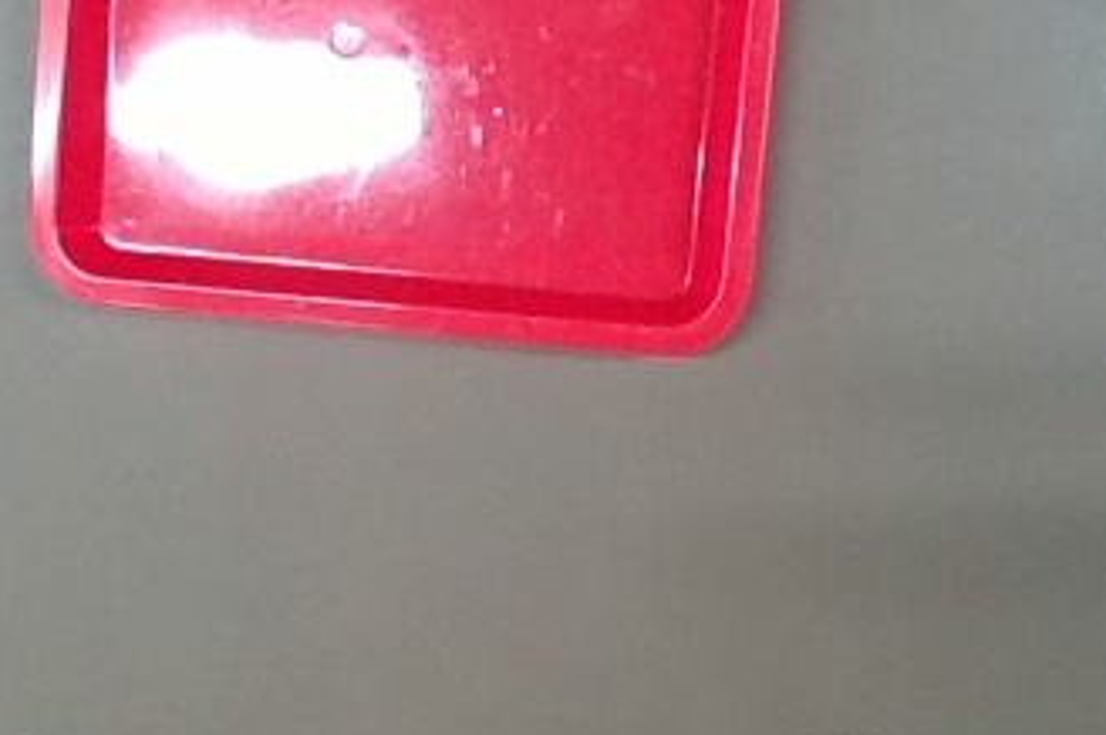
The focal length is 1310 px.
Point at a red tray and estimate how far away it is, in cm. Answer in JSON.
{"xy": [409, 25], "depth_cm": 61.3}
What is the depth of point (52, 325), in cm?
63.4
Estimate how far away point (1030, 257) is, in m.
0.617
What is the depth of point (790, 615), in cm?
63.7
